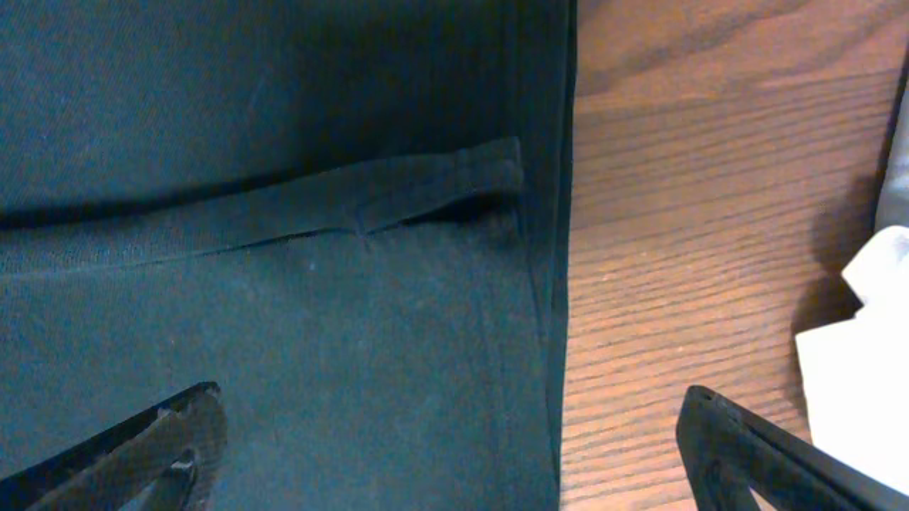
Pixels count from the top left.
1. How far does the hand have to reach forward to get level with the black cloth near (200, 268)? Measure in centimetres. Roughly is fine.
6 cm
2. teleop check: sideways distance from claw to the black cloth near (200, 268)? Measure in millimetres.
Left 80 mm
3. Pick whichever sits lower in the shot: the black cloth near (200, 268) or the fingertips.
The fingertips
